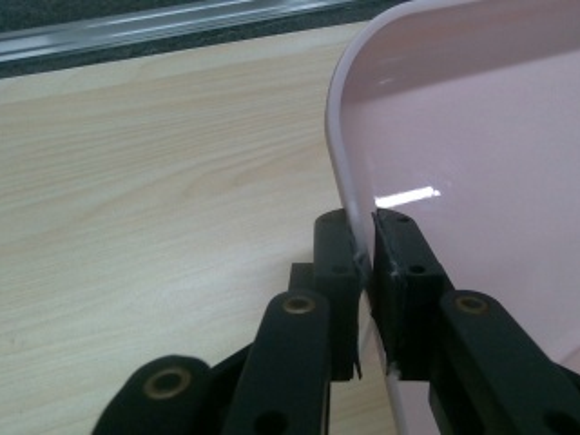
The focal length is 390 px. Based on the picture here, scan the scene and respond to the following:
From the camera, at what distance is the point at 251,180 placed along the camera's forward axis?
0.277 m

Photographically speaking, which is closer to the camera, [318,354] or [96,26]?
[318,354]

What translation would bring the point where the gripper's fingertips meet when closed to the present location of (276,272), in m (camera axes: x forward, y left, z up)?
(0.150, 0.028, -0.029)

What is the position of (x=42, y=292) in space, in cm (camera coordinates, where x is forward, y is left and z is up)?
(25.4, 15.1, -4.6)

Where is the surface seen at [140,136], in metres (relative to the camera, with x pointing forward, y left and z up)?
(0.281, 0.103, 0.056)

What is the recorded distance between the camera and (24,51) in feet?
3.358

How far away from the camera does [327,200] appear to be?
0.276 m

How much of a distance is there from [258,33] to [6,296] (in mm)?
997

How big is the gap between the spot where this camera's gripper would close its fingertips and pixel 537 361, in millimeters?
61

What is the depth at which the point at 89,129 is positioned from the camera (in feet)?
0.922

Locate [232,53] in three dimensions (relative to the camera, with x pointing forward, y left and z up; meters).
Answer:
(0.301, 0.042, 0.124)

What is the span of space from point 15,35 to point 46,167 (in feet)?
3.314

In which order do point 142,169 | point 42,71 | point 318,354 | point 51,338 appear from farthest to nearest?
point 42,71, point 142,169, point 51,338, point 318,354

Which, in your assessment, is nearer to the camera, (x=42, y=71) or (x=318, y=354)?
(x=318, y=354)

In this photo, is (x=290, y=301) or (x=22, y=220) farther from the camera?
(x=22, y=220)

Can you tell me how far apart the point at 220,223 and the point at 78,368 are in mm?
119

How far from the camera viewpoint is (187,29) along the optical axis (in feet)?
3.487

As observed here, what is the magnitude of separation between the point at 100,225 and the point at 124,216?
0.015 meters

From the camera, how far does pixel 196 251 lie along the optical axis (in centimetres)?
26.4

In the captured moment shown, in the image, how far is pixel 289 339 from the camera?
0.064 meters

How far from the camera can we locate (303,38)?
307mm

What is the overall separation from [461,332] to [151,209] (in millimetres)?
240

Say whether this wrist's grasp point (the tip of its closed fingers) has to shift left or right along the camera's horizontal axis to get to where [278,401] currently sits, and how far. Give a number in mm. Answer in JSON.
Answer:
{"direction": "left", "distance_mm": 21}

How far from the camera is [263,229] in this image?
0.883 ft

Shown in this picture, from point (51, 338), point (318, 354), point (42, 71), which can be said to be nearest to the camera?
point (318, 354)

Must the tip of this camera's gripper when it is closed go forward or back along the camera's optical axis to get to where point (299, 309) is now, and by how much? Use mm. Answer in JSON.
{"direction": "back", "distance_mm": 40}

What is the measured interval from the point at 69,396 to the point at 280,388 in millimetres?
238
